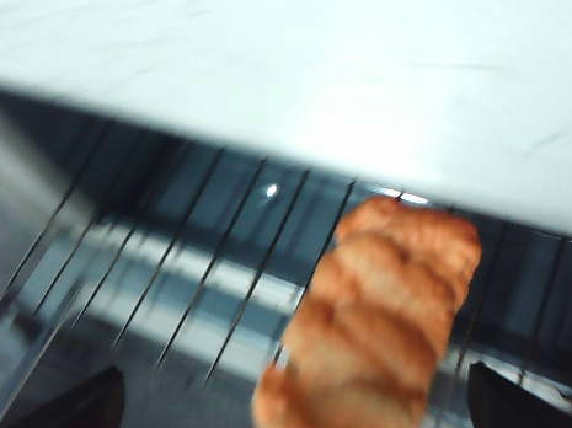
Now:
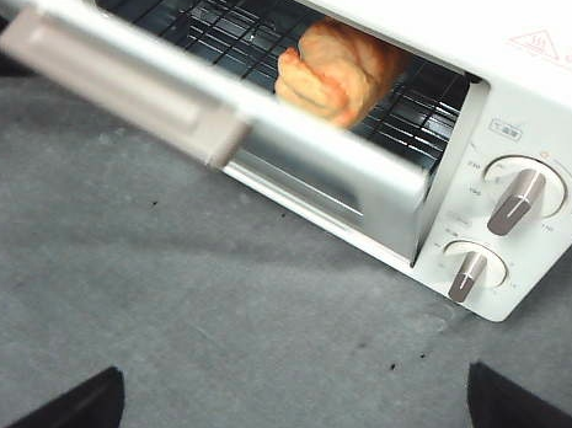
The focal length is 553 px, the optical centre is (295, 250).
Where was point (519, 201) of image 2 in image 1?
out of view
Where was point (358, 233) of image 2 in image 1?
hidden
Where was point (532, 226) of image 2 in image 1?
out of view
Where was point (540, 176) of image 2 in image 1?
out of view
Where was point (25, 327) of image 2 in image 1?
out of view
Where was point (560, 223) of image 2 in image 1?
out of view
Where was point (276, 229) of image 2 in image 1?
hidden
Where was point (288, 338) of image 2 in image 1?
out of view
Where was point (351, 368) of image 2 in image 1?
out of view
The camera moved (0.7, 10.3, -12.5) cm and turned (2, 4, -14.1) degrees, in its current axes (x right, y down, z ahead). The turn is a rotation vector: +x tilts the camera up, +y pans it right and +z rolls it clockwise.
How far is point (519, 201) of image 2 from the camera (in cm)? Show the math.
In image 1: out of view, so can't triangulate
Estimated depth ≈ 23.2 cm
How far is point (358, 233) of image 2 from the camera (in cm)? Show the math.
In image 1: hidden, so can't triangulate
Estimated depth ≈ 36.7 cm
